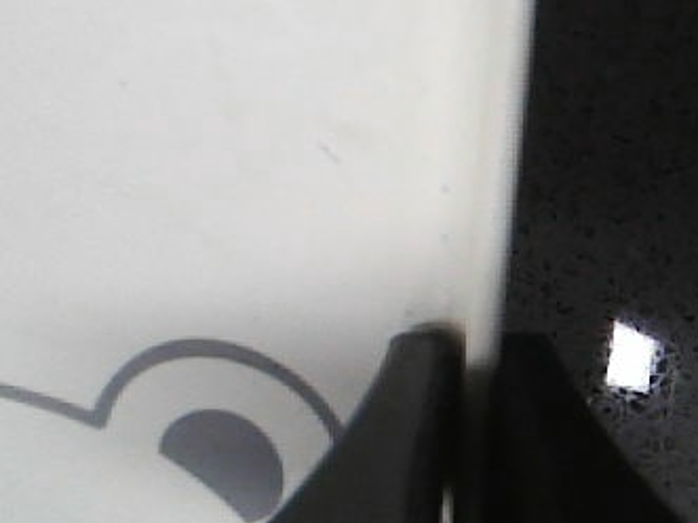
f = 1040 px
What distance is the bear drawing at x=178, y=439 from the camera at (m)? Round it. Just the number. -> 0.16
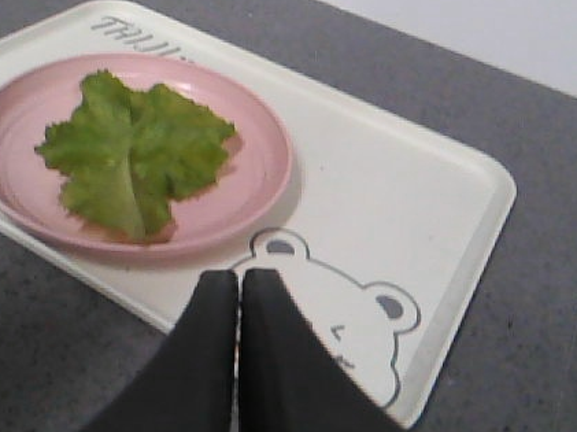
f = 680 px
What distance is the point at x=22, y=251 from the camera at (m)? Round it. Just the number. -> 0.37
